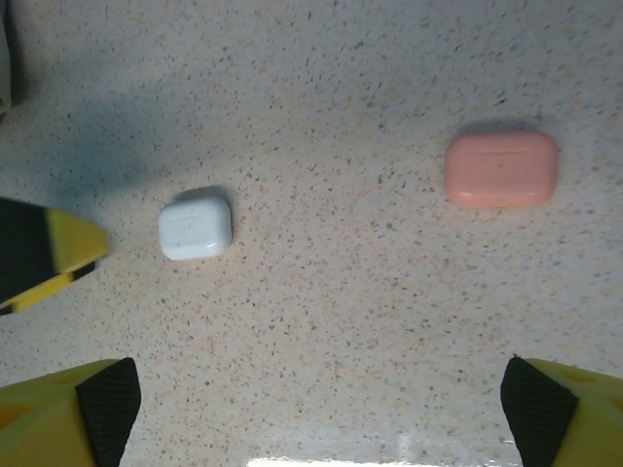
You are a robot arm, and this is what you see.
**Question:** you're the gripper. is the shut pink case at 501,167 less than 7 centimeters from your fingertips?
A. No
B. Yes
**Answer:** A

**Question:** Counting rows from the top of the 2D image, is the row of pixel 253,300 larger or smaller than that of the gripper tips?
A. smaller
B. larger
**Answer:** A

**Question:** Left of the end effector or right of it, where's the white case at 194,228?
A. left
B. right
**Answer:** A

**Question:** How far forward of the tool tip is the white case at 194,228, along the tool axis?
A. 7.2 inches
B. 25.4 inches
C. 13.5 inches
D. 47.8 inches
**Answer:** A

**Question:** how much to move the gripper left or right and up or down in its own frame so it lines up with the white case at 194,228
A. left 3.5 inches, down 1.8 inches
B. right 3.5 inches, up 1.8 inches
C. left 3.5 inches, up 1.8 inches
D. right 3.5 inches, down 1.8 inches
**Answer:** A

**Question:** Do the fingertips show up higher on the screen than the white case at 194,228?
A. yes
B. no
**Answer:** B

